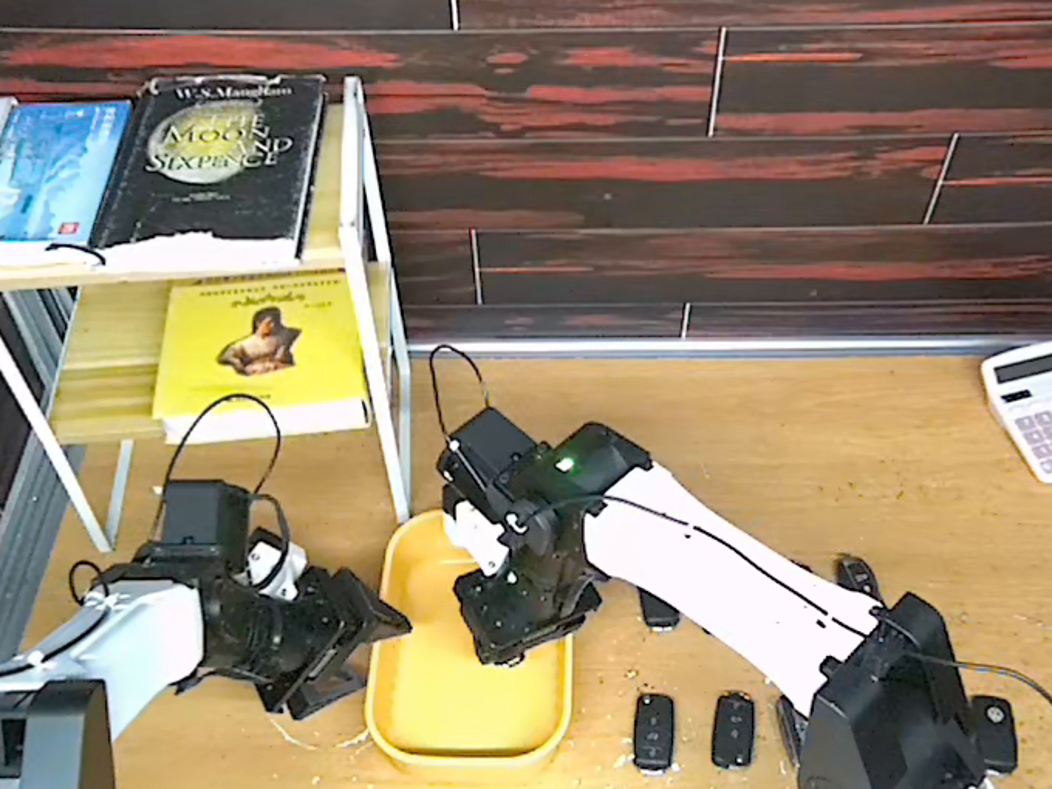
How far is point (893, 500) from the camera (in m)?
1.11
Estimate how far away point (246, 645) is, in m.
0.80
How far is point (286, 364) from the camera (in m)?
0.96
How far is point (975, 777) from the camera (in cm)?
65.1
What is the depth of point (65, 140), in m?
0.90
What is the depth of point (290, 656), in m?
0.83
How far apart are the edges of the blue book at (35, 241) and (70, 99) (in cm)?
15.4
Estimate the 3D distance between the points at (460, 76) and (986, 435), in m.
0.64
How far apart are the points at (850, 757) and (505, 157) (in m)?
0.68
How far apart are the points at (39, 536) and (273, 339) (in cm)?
34.5
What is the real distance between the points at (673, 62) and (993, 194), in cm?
35.7
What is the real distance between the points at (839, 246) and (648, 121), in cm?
25.9
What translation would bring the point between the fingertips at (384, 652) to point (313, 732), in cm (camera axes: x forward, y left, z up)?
1.9, 6.3, -7.1
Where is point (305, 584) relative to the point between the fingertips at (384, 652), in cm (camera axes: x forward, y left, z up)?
-7.0, 5.0, 6.3
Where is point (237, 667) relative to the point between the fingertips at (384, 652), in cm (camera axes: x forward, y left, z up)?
-12.9, 8.5, 1.0
